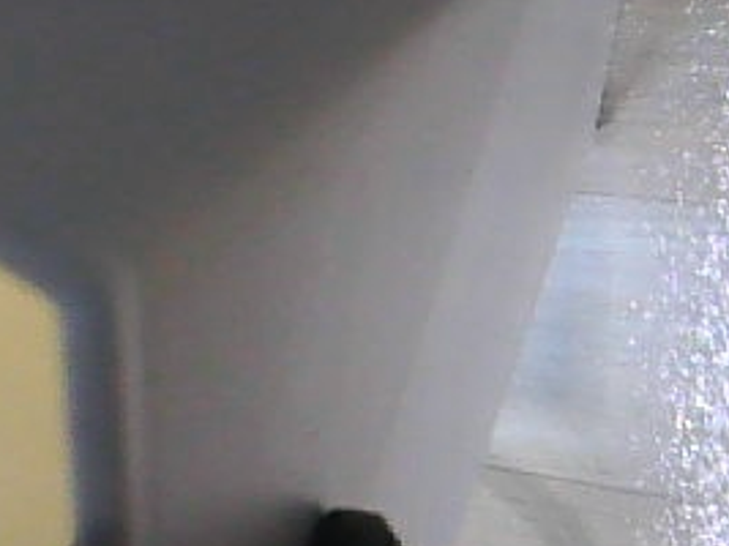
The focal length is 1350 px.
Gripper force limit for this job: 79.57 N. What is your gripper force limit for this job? Your gripper force limit is 79.57 N.
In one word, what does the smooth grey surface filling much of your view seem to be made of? Plastic
Need the camera-distance difference: the spot at pixel (443, 96) minus the spot at pixel (91, 440). Use mm. Just the number. 48
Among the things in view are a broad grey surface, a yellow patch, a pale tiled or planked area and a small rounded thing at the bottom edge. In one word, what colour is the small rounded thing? Black
The point at pixel (260, 77) — depth (mm)? Just the number. 77
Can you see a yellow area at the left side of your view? Yes, at the lower left.
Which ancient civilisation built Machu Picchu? The Inca civilisation
